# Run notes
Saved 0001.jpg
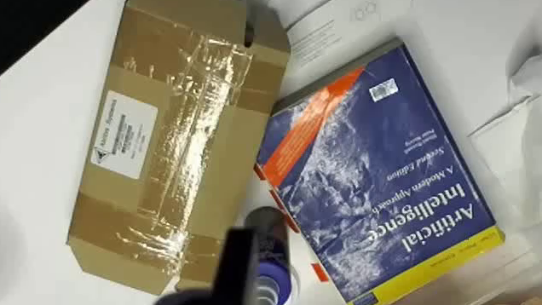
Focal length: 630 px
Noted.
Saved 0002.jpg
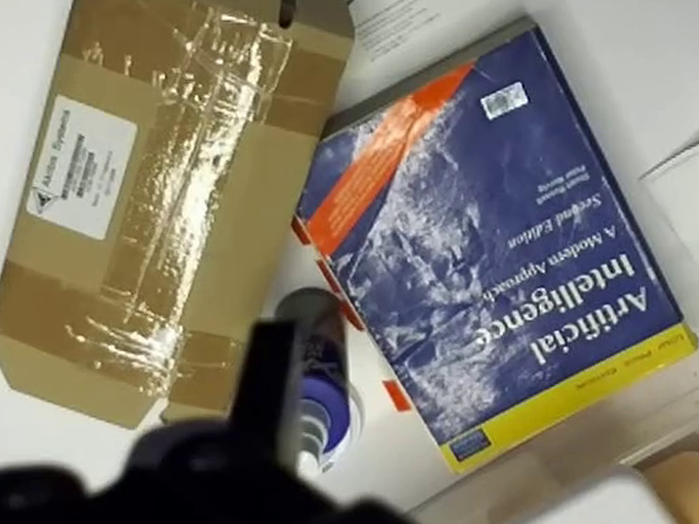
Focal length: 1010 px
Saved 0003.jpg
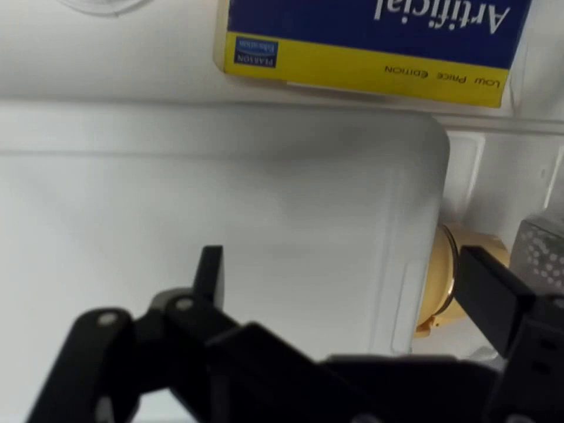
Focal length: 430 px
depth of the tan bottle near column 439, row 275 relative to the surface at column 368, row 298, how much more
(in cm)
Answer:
5.5
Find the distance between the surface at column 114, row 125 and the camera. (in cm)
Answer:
19.7
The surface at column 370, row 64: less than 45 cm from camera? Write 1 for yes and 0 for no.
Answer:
1
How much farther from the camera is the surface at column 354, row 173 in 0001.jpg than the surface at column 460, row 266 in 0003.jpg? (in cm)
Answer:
46.2
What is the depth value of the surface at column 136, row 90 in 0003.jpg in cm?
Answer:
28.4
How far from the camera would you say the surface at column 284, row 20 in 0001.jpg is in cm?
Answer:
62.9
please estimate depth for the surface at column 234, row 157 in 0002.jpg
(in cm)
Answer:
58.7
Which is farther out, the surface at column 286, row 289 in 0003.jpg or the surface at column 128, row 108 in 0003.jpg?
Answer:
surface at column 286, row 289 in 0003.jpg
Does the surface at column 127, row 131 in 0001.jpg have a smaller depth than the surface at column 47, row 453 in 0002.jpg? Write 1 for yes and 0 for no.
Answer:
1
